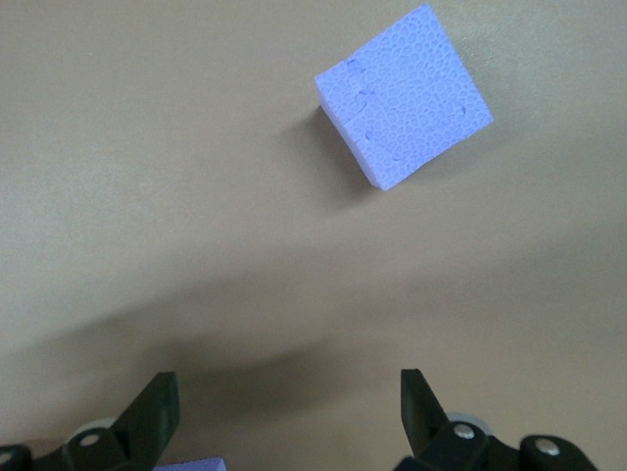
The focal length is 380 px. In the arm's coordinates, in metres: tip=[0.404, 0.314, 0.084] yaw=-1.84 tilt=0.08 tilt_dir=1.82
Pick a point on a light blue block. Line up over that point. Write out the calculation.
Light blue block: pixel (402, 100)
Where the gripper would land: (307, 308)
Offset right in the picture ≈ 0.048 m
Offset up in the picture ≈ 0.116 m
Picture right, in the arm's axes = (cos(yaw), sin(yaw)) = (cos(-1.84), sin(-1.84)) = (-0.266, -0.964)
Picture up, in the arm's axes = (-sin(yaw), cos(yaw)) = (0.964, -0.266)
Move = offset right × picture right + offset up × picture up = 0.048 × (-0.266, -0.964) + 0.116 × (0.964, -0.266) = (0.099, -0.077) m
Goal = tip + move = (0.404, 0.314) + (0.099, -0.077) = (0.503, 0.237) m
Length of the move = √(0.099² + (-0.077)²) = 0.125 m
Lined up before moving (within 0.02 m)? 0.125 ≥ 0.02, so no
